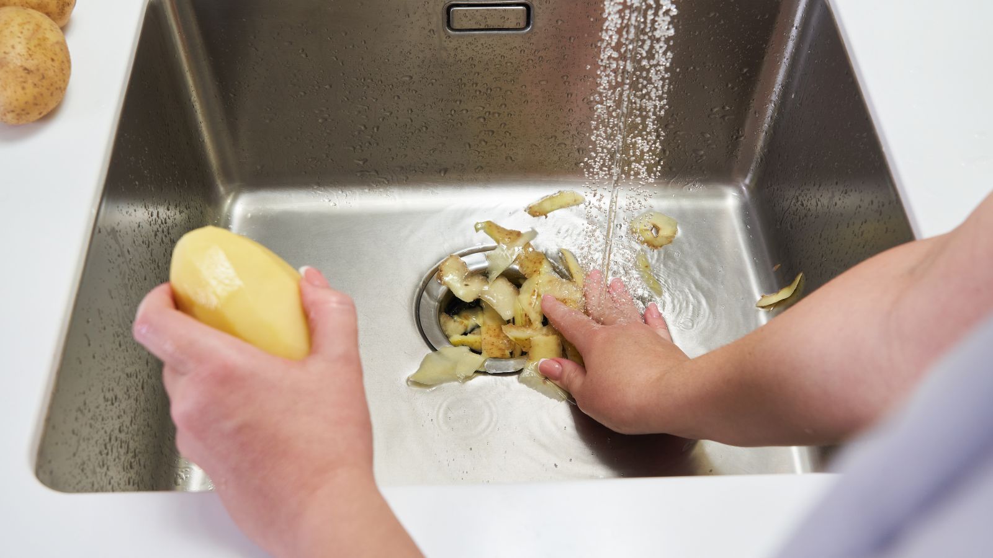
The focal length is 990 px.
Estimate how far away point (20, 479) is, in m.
0.496
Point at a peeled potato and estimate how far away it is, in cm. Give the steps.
Pixel: (241, 290)
Opposite edges: (177, 242), (309, 341)
Size in the image = √((309 - 177)² + (341 - 242)²) = 165 px
Real size ≈ 7.8 cm
Distance from the camera = focal length · real size / size in the image = 990 · 7.8 / 165 = 46.8 cm
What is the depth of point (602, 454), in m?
0.697
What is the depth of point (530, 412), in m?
0.724
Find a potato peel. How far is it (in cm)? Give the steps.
Pixel: (446, 366)
Opposite edges: (407, 378), (483, 356)
Size in the image = √((483 - 407)² + (378 - 356)²) = 79 px
Real size ≈ 5.9 cm
Distance from the camera = focal length · real size / size in the image = 990 · 5.9 / 79 = 73.9 cm
